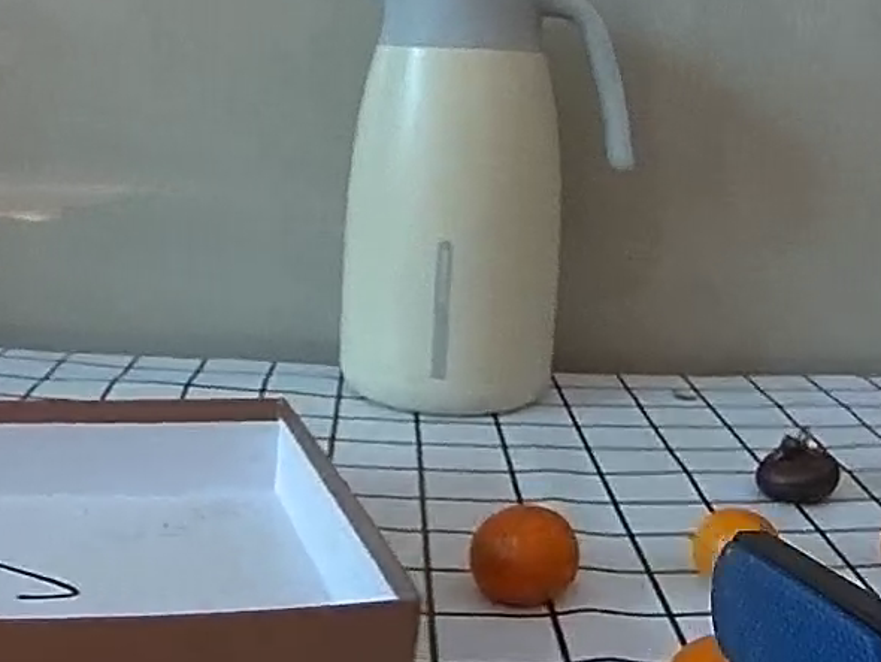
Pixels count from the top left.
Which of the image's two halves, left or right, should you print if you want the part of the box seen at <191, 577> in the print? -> left
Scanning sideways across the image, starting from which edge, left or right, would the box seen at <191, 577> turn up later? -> right
